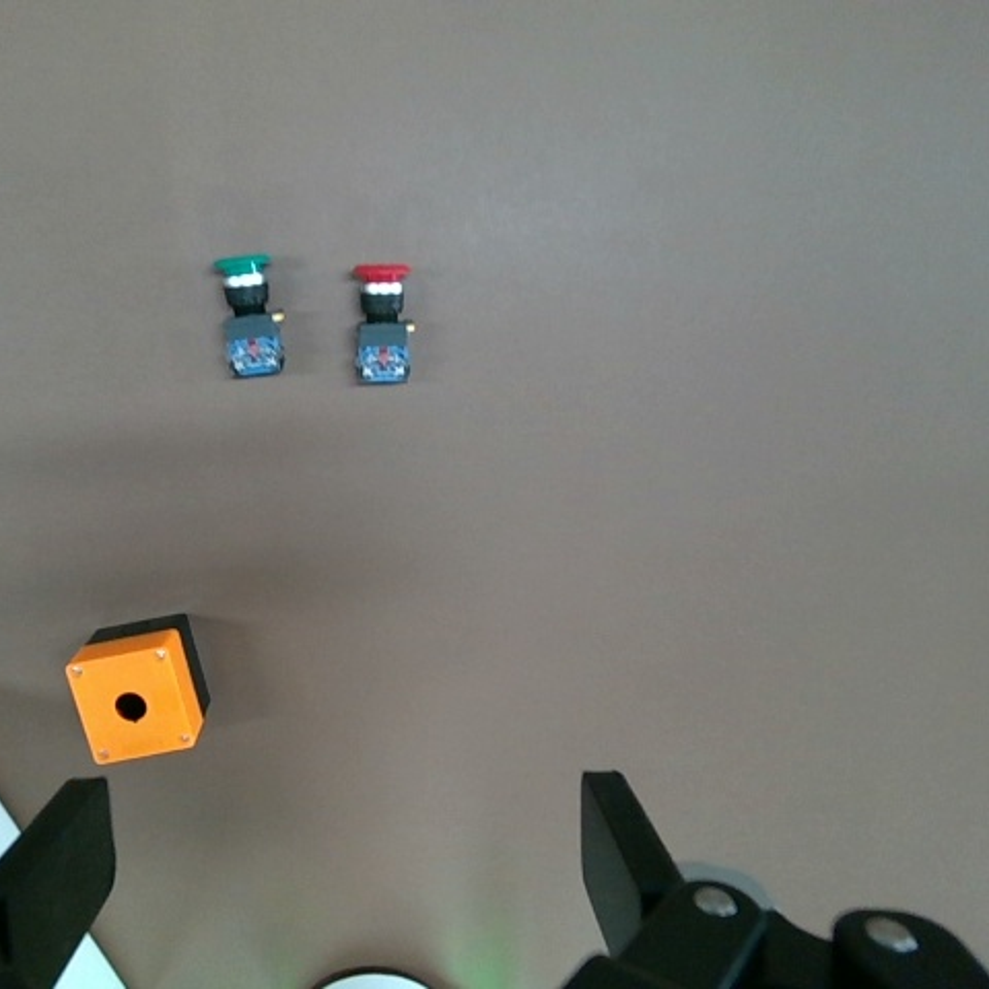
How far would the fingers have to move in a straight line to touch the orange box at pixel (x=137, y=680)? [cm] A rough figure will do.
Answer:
42 cm
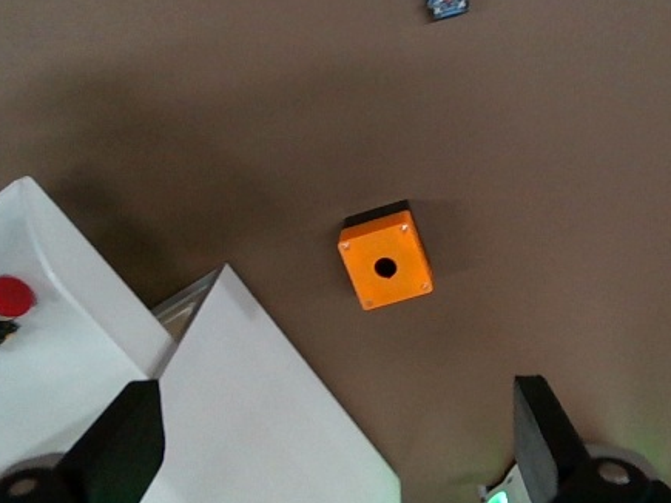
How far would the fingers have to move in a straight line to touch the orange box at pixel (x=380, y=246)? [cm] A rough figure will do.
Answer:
41 cm
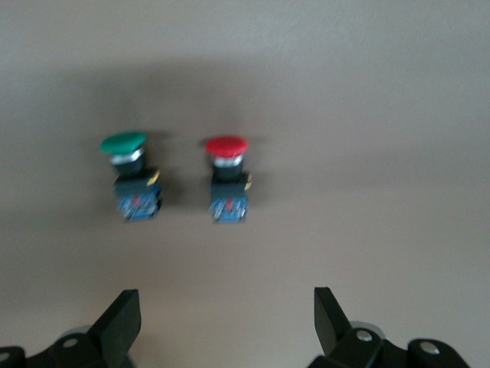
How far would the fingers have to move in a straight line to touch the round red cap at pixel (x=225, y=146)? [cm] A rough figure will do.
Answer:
14 cm
